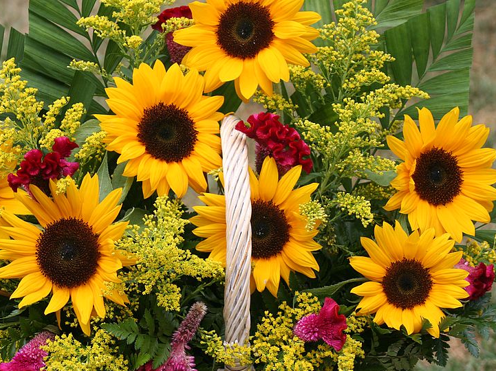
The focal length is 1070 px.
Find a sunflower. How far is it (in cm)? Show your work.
Position in the image: (65, 249)
Opposite edges: (58, 317), (72, 182)
Apparent size = √((72 - 58)² + (317 - 182)²) = 136 px
Actual size ≈ 12.4 cm
Depth = focal length × actual size / apparent size = 1070 × 12.4 / 136 = 97.6 cm
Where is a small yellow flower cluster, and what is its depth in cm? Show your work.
Position in the image: (356, 122)
Opposite edges: (314, 145), (415, 88)
Apparent size = √((415 - 314)² + (145 - 88)²) = 116 px
Actual size ≈ 11.1 cm
Depth = focal length × actual size / apparent size = 1070 × 11.1 / 116 = 102.4 cm
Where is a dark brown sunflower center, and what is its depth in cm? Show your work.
Position in the image: (68, 252)
Opposite edges: (68, 218), (68, 287)
Apparent size = 287 - 218 = 69 px
Actual size ≈ 6.4 cm
Depth = focal length × actual size / apparent size = 1070 × 6.4 / 69 = 99.2 cm
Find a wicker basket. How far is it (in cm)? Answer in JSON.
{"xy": [232, 272], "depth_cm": 95.7}
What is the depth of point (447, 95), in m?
1.120
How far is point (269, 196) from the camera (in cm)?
101.5
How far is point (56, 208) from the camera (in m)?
0.994
